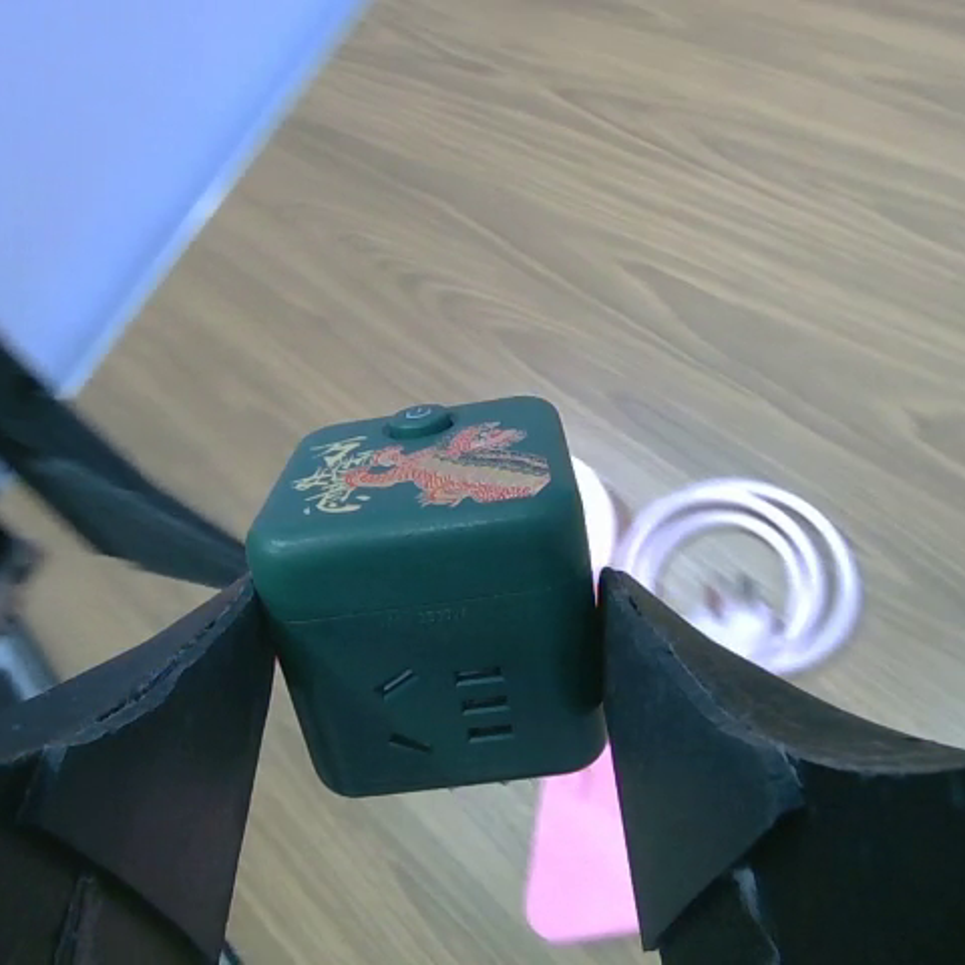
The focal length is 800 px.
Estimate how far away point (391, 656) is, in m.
0.13
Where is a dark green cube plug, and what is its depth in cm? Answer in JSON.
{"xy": [419, 563], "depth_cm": 12.6}
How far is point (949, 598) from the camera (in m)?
0.36
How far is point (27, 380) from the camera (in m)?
0.20
